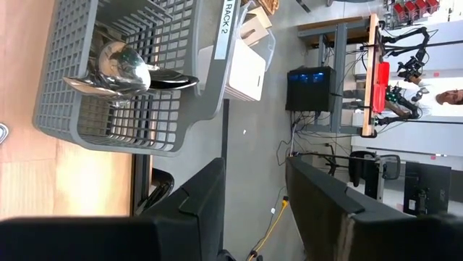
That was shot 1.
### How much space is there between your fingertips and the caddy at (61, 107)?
around 19.6cm

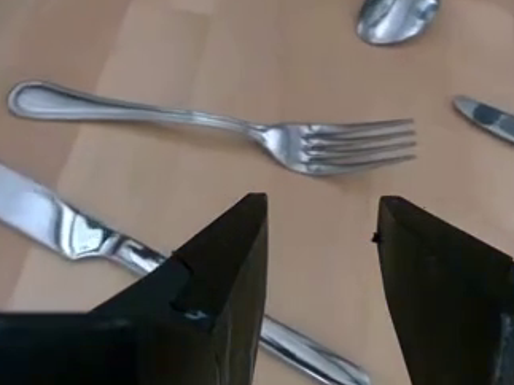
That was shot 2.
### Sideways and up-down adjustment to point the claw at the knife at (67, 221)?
left: 9.2cm and down: 5.4cm

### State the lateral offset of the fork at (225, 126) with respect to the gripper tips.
left: 2.9cm

